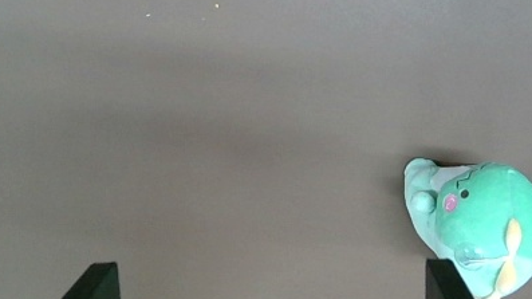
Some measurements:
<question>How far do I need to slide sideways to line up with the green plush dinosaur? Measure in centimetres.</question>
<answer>16.7 cm right</answer>
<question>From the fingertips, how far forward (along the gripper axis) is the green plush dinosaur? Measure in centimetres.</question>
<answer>About 28.1 cm</answer>
